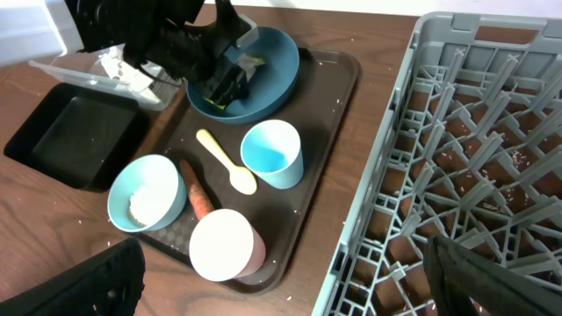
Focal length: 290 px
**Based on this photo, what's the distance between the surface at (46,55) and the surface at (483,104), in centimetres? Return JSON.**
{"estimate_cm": 50.6}

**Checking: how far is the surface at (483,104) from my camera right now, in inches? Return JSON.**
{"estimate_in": 15.0}

